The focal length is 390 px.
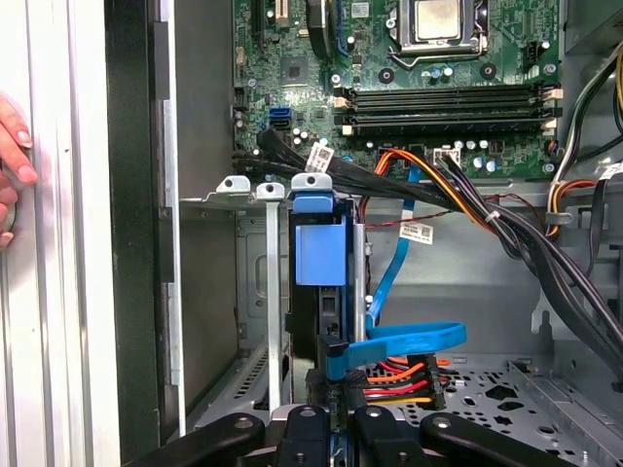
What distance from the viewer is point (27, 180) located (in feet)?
1.137

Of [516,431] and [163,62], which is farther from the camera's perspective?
[516,431]

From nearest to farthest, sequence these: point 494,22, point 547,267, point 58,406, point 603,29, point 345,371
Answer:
point 345,371 → point 547,267 → point 603,29 → point 494,22 → point 58,406

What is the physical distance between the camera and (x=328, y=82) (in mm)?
303

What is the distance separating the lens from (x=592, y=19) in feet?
0.857

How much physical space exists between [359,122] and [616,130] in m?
0.192

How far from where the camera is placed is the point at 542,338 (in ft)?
1.021

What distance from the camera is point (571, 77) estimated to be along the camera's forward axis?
291mm

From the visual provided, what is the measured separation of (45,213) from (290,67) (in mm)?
263

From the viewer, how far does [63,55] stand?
34.9cm

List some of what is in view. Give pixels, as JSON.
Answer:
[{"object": "orange-red power plug", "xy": [394, 376]}, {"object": "blue data cable", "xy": [409, 337]}]

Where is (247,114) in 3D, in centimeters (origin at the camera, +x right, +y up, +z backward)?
(-5.0, 10.1, -31.0)

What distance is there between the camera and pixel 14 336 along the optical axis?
36.5 cm

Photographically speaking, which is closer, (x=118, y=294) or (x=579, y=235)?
(x=118, y=294)

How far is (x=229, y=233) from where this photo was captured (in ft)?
1.011

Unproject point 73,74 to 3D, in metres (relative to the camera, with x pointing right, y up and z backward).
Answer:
(-0.216, 0.151, -0.349)

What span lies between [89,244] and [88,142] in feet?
0.307

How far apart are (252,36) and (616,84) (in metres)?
0.267
